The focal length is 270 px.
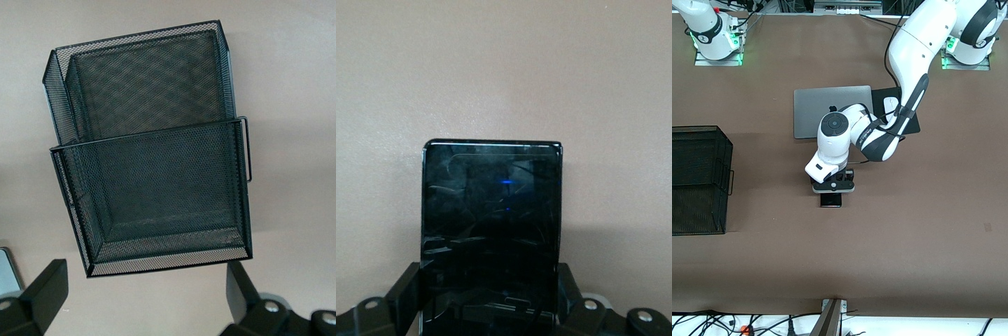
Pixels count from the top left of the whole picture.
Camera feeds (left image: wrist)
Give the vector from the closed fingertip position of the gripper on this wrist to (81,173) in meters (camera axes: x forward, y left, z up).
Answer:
(0.258, 0.124, 0.051)

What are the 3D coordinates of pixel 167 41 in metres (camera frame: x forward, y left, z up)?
(0.450, 0.001, 0.212)

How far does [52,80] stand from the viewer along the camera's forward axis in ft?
1.215

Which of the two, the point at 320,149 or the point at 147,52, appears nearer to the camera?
the point at 147,52

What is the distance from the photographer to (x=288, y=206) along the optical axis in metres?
0.522

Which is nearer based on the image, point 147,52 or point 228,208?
point 147,52

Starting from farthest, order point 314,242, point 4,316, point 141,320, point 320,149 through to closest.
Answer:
point 141,320, point 314,242, point 320,149, point 4,316

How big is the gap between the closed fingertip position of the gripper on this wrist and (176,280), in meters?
0.449

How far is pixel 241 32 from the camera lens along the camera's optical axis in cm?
44.4

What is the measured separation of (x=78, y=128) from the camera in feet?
1.449

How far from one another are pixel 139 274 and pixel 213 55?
454 mm

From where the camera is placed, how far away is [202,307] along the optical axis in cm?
59.0

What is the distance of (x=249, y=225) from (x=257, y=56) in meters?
0.280

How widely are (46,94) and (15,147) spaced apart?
0.212 m

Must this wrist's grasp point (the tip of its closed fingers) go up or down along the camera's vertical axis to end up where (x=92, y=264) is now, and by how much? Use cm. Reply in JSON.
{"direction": "down", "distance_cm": 8.7}

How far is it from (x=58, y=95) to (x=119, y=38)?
0.120 m

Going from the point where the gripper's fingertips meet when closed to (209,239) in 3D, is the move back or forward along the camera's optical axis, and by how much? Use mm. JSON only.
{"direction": "forward", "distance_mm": 285}

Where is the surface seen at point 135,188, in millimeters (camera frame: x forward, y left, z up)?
(519, 62, -40)

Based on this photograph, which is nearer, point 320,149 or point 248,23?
point 248,23

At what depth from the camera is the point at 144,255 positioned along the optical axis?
0.416 meters

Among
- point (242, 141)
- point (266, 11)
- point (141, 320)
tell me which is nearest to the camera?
point (242, 141)

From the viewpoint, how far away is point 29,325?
90 millimetres

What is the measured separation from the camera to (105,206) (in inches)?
20.34

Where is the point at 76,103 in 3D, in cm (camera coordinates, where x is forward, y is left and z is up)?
(44.7, 15.2, 10.7)

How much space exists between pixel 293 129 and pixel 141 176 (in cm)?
29.0

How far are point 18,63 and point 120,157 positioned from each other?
0.789ft

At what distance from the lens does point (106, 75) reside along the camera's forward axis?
1.534 feet
